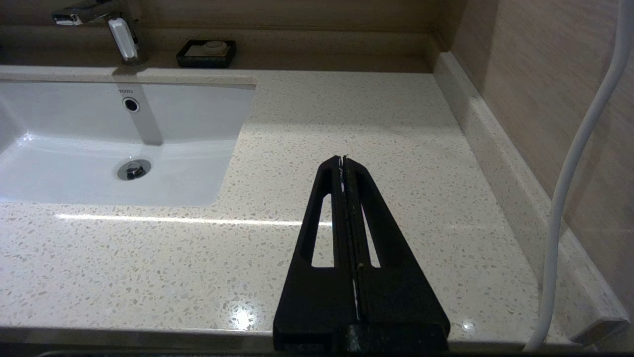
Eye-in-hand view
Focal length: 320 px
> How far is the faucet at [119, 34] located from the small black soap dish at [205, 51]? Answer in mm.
138
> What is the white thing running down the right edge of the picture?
It is a white cable or hose hanging in front of the wall.
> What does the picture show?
A black gripper is in front of a pale speckled counter with a white sink, a chrome faucet and a small black dish, with a white cable or hose on the right.
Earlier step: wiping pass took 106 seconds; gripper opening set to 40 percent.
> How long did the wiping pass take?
106 seconds
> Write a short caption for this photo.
A black gripper reaches over a speckled bathroom countertop.
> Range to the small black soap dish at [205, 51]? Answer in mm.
567
